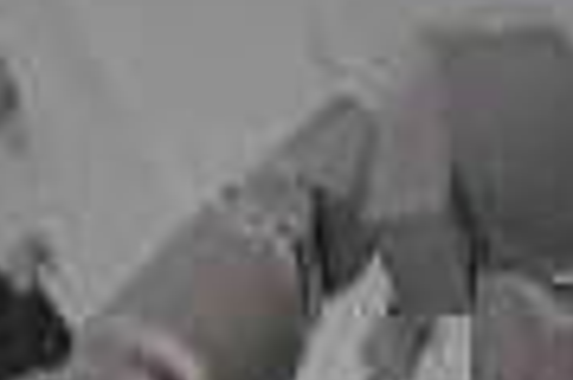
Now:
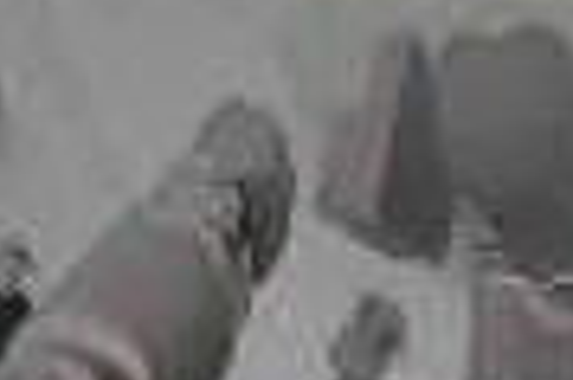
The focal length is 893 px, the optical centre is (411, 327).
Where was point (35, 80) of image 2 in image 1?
[54, 77]
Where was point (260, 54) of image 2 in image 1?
[290, 50]
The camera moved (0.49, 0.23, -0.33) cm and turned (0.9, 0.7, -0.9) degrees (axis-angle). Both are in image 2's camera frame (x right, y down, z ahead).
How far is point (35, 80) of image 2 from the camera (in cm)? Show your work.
Match in image 1: (54, 77)
Lens distortion: too large to triangulate
Depth ≈ 20.4 cm
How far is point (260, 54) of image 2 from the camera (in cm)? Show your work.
Match in image 1: (290, 50)
Lens distortion: too large to triangulate
Depth ≈ 16.3 cm
